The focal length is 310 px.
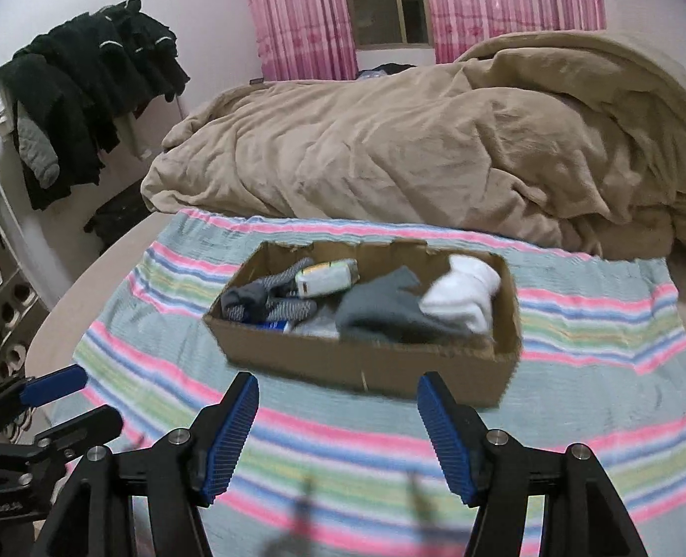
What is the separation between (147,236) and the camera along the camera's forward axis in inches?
22.89

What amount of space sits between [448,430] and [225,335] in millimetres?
211

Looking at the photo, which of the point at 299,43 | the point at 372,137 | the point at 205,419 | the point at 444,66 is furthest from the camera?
the point at 299,43

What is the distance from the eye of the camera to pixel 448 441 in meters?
0.078

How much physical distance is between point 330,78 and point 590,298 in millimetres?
2723

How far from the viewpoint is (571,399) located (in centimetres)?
19.7

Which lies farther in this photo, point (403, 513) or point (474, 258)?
point (474, 258)

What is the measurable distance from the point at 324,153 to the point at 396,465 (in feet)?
1.440

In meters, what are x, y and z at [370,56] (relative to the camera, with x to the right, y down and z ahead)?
(0.246, -1.956, 2.170)

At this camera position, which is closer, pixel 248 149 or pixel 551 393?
pixel 551 393

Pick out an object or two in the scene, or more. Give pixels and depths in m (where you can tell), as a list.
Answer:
- rumpled beige blanket (441, 145): 0.355 m
- striped cloth (614, 417)
- cardboard box (367, 362): 0.205 m
- tissue pack (327, 277): 0.253 m
- grey cloth (382, 309): 0.191 m

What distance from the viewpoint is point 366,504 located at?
6.66 inches

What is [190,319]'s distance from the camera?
13.59 inches

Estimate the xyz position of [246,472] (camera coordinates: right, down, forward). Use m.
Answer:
(-0.074, 0.147, 0.192)

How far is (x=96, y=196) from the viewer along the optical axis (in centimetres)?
131.1

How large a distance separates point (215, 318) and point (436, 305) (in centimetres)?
18.8

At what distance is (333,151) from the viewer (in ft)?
1.489

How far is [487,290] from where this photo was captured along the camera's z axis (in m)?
0.225
